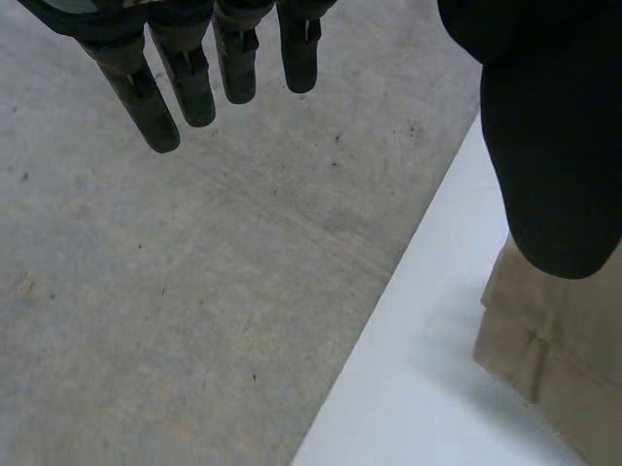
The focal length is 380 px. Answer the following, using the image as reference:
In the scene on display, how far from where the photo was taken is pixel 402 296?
1.543ft

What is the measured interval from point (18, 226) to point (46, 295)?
9.5 cm

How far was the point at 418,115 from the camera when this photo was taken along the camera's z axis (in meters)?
0.58

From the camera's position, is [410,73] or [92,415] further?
[410,73]

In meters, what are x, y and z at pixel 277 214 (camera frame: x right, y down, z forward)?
(-0.048, -0.031, 0.530)

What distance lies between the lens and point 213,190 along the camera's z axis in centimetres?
52.1

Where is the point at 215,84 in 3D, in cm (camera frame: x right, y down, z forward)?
(-13.6, -21.3, 53.4)

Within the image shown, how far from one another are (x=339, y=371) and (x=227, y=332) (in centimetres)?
16.1

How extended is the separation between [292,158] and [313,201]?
6.8cm

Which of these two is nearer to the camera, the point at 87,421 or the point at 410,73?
the point at 87,421

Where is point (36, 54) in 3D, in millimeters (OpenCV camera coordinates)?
(-366, -242, 503)

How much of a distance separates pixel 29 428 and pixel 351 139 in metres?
0.56

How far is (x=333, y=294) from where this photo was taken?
53.1cm

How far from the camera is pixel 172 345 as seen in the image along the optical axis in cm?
49.4

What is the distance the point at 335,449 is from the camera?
42.7cm

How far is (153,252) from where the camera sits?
0.50 m

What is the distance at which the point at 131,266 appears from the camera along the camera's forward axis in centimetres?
49.6

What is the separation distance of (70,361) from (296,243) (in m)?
0.32

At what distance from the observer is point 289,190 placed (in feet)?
1.76

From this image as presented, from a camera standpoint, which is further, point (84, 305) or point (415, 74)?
point (415, 74)

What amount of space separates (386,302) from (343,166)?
20.1 centimetres
